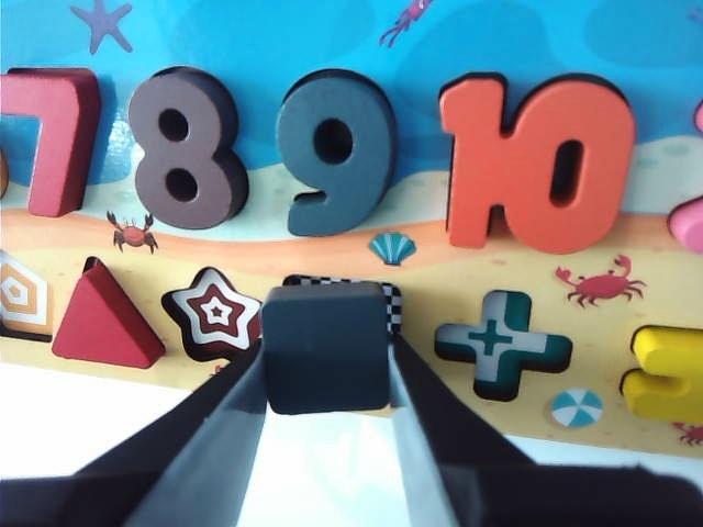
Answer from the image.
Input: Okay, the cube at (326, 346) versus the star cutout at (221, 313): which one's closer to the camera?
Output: The cube.
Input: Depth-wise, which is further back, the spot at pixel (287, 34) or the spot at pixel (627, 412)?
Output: The spot at pixel (627, 412).
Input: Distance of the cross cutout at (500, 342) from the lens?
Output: 5.5 inches.
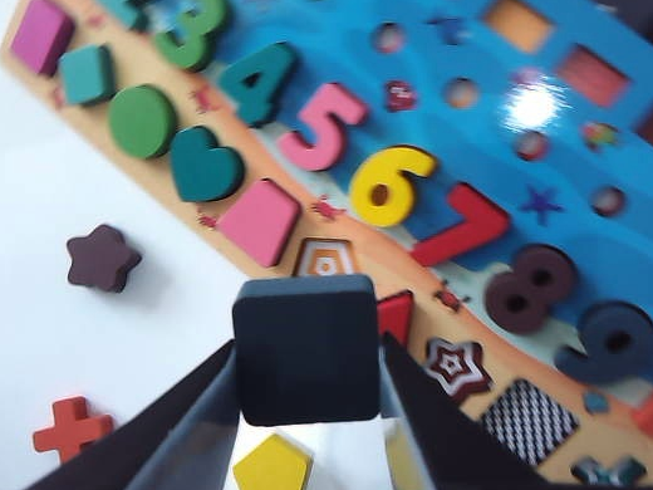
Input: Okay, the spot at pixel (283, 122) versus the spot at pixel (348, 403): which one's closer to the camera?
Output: The spot at pixel (348, 403).
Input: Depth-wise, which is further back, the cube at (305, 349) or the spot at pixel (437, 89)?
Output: The spot at pixel (437, 89).
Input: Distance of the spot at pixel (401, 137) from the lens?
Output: 9.5 inches.
